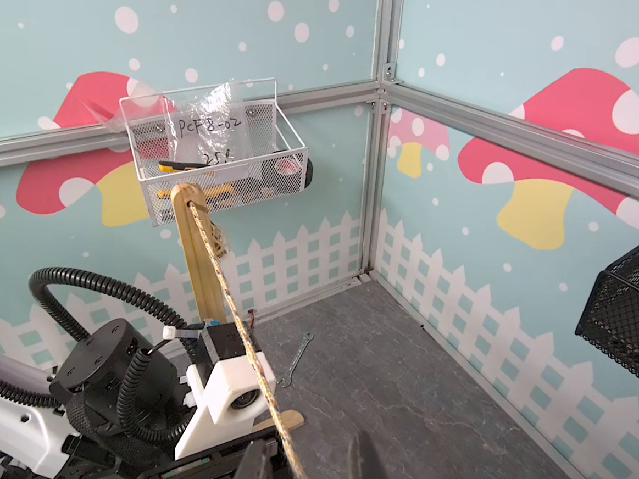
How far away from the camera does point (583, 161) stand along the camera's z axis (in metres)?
0.467

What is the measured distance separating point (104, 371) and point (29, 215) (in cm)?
45.8

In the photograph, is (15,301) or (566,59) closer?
(566,59)

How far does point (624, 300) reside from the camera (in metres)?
0.316

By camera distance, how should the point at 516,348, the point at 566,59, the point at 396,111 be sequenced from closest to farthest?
the point at 566,59 < the point at 516,348 < the point at 396,111

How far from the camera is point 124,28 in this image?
1.744 feet

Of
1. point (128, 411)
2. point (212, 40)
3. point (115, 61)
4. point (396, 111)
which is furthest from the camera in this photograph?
point (396, 111)

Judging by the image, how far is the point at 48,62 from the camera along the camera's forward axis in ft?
1.649

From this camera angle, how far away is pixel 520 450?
59.4cm

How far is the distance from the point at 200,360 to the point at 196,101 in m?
0.448

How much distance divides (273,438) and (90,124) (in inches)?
20.82

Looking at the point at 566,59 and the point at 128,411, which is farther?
the point at 566,59

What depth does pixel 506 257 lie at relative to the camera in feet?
2.066

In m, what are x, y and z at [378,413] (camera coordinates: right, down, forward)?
(0.102, 0.287, 0.640)

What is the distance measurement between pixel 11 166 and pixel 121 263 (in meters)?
0.222

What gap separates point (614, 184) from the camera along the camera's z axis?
43.8 centimetres

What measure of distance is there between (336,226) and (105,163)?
50.4cm

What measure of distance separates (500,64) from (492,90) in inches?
1.32

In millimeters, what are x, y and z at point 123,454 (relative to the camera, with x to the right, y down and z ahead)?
(-153, 155, 270)

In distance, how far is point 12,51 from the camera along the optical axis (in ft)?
1.574

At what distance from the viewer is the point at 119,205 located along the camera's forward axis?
628 millimetres

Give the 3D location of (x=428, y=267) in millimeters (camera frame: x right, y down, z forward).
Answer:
(232, 59, 803)

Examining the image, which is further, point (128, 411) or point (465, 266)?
point (465, 266)
